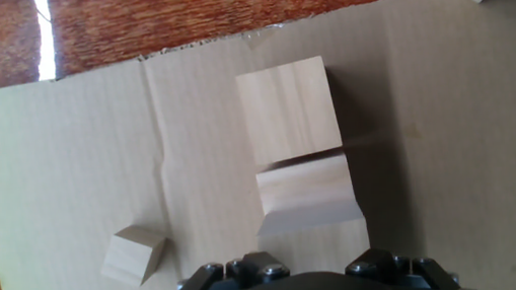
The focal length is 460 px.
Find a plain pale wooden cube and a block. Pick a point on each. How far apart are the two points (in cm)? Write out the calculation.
Plain pale wooden cube: pixel (136, 245), depth ≈ 32.6 cm
Block: pixel (285, 96), depth ≈ 29.4 cm
Gap across the image ≈ 15.0 cm
Depth gap = 32.6 − 29.4 = 3.2 cm
Total distance = √(gap across the image² + depth gap²) = √(15.0² + 3.2²) = 15.3 cm
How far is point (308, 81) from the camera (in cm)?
29.4
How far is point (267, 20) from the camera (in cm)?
36.0
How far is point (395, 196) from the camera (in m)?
0.356
